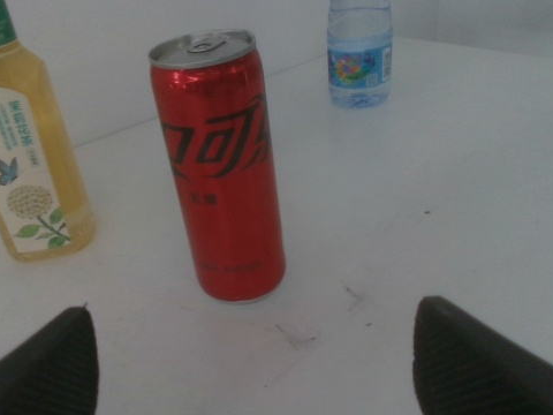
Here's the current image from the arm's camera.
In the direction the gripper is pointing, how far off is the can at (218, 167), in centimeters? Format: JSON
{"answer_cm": 14.5}
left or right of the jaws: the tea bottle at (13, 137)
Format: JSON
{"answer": "left"}
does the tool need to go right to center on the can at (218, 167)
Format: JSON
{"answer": false}
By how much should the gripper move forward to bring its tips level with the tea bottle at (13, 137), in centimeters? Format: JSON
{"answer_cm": 21.9}
